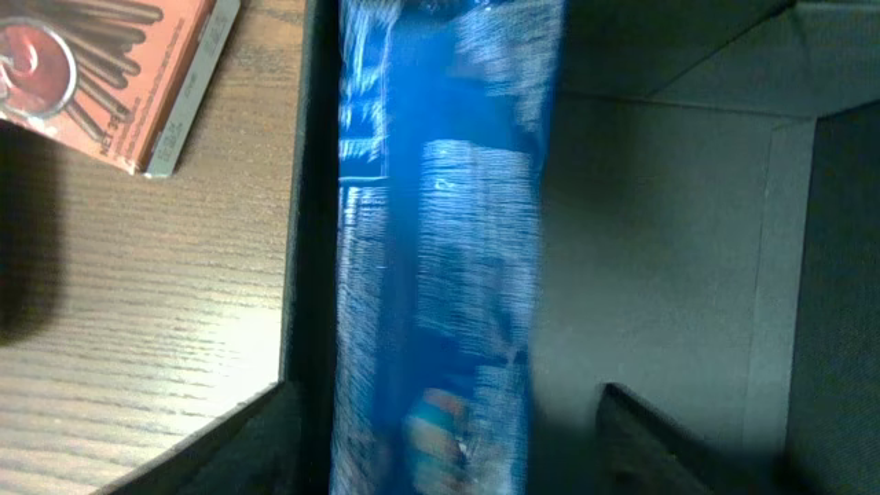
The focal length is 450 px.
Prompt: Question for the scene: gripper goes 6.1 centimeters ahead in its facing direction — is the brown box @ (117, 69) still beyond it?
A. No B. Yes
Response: B

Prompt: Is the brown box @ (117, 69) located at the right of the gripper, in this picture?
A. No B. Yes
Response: A

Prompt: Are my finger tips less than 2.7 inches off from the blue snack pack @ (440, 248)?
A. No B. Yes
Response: B

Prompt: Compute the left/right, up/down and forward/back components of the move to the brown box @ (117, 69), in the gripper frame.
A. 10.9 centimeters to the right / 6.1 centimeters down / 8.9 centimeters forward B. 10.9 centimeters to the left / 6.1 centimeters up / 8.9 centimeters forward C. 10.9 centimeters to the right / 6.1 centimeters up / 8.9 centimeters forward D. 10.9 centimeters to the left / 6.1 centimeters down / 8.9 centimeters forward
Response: B

